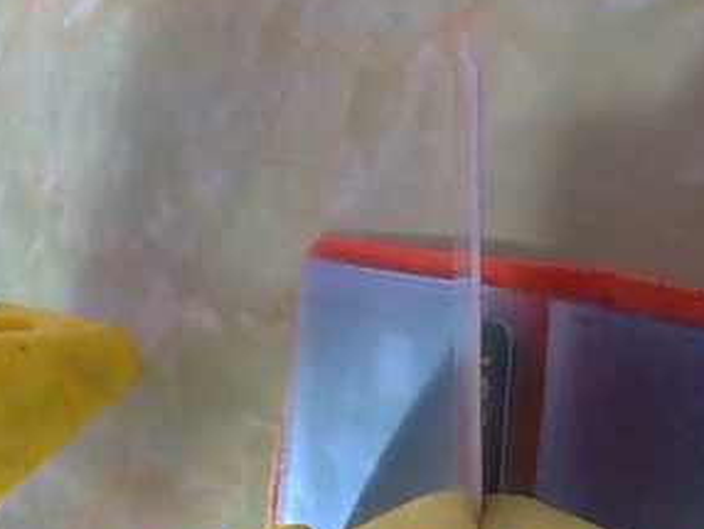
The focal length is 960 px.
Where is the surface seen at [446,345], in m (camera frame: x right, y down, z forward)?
(0.015, 0.013, 0.155)

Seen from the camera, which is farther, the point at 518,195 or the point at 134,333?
the point at 134,333

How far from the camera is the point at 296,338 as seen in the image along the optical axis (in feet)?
0.660

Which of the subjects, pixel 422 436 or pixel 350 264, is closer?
pixel 422 436

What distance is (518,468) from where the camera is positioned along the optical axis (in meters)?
0.144

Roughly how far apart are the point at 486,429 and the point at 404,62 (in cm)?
7.0

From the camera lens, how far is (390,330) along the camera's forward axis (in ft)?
0.547

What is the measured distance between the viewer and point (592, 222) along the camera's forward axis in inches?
5.53

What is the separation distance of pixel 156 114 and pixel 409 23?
0.103 metres

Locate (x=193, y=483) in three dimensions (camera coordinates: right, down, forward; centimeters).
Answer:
(-3.6, 5.0, 23.4)

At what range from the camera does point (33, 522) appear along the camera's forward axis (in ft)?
1.026

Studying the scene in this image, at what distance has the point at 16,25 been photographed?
352 millimetres

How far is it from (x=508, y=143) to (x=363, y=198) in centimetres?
3.9

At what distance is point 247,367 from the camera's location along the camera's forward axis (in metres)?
0.216

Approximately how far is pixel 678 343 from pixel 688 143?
2.8 centimetres

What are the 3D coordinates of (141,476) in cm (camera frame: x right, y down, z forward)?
(-5.2, 5.3, 25.6)

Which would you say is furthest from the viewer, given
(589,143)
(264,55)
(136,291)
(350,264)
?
(136,291)

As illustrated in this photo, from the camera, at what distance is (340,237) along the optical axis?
19.1 centimetres

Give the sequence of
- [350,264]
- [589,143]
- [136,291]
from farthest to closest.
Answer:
1. [136,291]
2. [350,264]
3. [589,143]

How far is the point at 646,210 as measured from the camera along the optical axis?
0.133m

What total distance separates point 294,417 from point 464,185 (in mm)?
59

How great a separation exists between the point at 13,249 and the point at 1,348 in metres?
0.113

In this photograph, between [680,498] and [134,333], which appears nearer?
[680,498]
